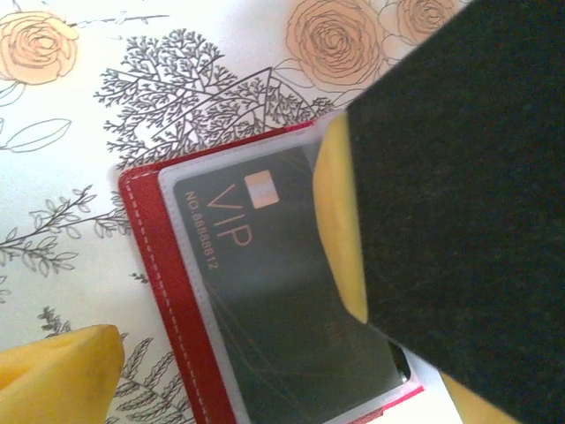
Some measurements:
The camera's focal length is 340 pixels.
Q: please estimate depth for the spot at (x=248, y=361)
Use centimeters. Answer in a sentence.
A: The depth of the spot at (x=248, y=361) is 10.5 centimeters.
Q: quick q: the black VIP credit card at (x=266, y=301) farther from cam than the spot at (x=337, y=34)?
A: No.
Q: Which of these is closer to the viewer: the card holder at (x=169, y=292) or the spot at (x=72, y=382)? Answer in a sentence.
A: Of the spot at (x=72, y=382) and the card holder at (x=169, y=292), the one nearer the lens is the spot at (x=72, y=382).
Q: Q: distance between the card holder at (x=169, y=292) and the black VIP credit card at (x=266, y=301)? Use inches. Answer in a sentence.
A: distance from the card holder at (x=169, y=292) to the black VIP credit card at (x=266, y=301) is roughly 1.2 inches
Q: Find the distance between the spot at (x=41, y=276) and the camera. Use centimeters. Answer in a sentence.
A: Seen from the camera, the spot at (x=41, y=276) lies at a depth of 10.8 centimeters.
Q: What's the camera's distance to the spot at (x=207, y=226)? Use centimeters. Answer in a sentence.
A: The spot at (x=207, y=226) lies at roughly 10.7 centimeters from the camera.
